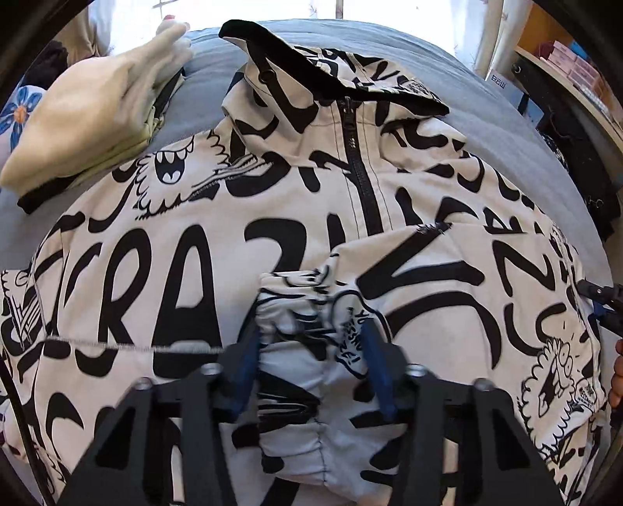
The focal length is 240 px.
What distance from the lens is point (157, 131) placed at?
19.5 cm

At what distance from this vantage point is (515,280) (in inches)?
5.43

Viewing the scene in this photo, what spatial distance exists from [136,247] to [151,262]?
0.065 ft

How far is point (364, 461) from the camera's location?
0.280 feet

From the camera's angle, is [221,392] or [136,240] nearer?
[221,392]

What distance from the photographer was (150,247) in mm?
133

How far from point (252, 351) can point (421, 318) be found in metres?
0.087

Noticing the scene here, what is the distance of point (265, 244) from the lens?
13.9cm

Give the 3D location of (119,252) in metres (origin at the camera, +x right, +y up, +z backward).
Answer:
(-0.133, 0.007, -0.129)

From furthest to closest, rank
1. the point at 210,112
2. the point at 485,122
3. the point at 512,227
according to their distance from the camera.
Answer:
the point at 485,122 > the point at 210,112 > the point at 512,227

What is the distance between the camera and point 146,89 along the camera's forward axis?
164 mm

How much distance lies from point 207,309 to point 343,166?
0.139 metres

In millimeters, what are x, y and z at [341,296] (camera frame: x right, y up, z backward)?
(16, -17, -120)

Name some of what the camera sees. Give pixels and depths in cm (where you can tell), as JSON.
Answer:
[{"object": "white hooded jacket", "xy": [186, 242], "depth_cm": 13.7}, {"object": "folded cream garment", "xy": [88, 116]}, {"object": "grey-blue bed cover", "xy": [217, 78], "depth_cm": 24.5}]

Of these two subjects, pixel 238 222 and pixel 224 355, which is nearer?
pixel 224 355

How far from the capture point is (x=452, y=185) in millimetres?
177

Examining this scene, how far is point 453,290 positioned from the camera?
0.416 ft

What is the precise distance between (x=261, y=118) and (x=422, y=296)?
0.175 meters
